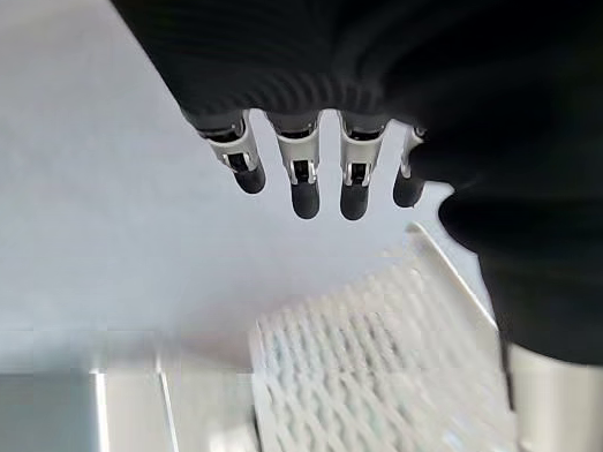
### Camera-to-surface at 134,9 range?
5.7 centimetres

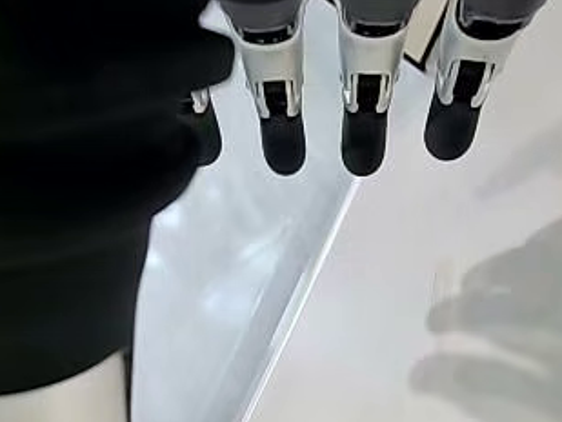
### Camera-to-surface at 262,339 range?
39.7 centimetres

